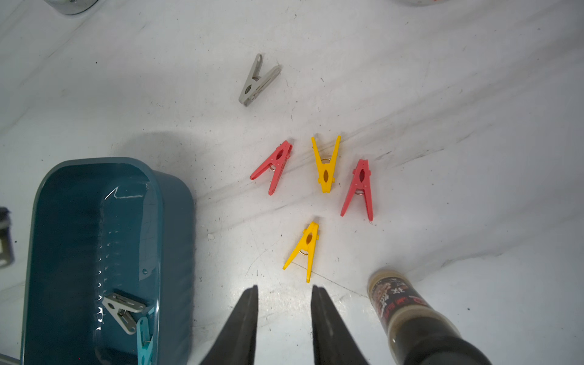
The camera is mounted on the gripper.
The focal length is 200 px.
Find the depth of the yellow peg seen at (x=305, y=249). 20.5 centimetres.
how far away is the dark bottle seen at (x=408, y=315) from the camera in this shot 12.5 centimetres.
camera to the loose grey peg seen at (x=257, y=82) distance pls 23.6 centimetres.
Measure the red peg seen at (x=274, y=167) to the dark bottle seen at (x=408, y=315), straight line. 16.4 centimetres.
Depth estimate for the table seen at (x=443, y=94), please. 19.9 centimetres.
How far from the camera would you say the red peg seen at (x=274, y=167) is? 22.9 centimetres.
